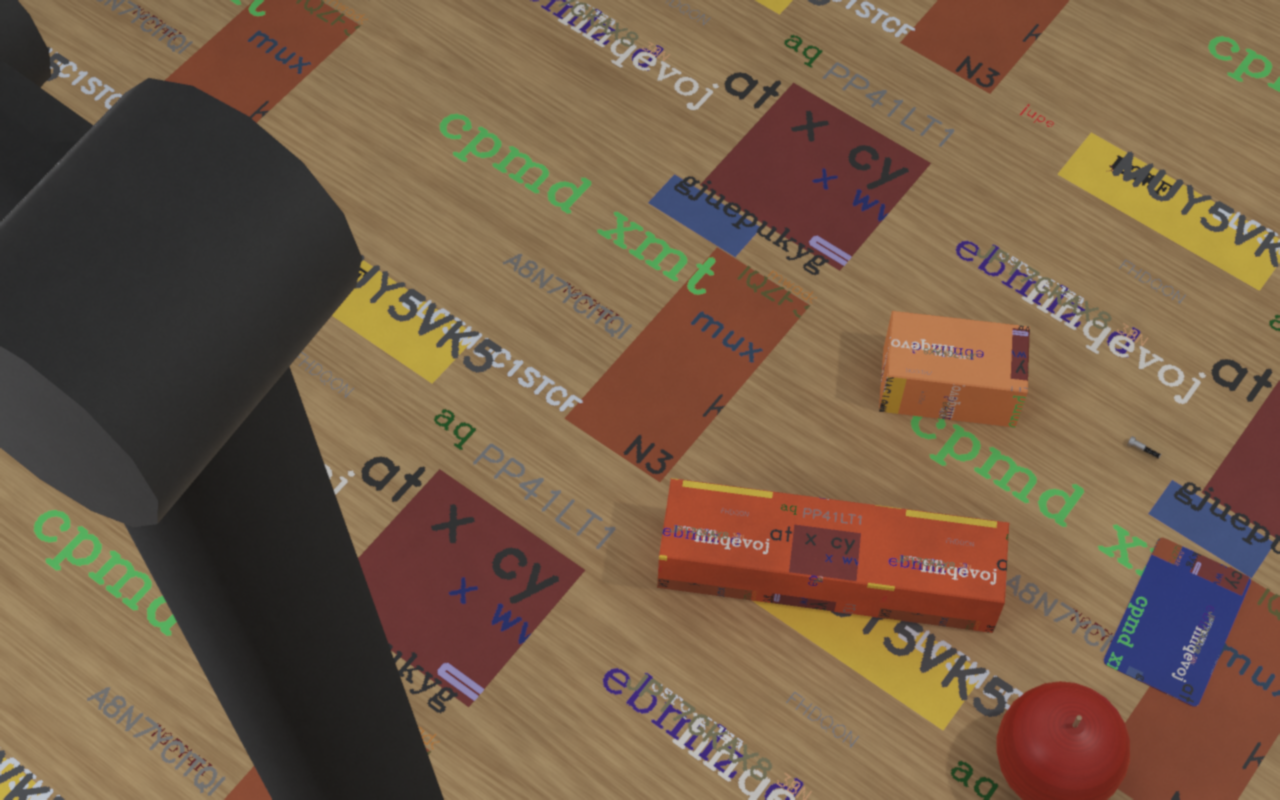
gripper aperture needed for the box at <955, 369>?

56 millimeters.

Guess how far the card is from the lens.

1120 millimeters.

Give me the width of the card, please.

54 millimeters.

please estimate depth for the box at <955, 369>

1151 millimeters.

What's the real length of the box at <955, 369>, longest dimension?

80 millimeters.

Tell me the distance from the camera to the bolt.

1169 millimeters.

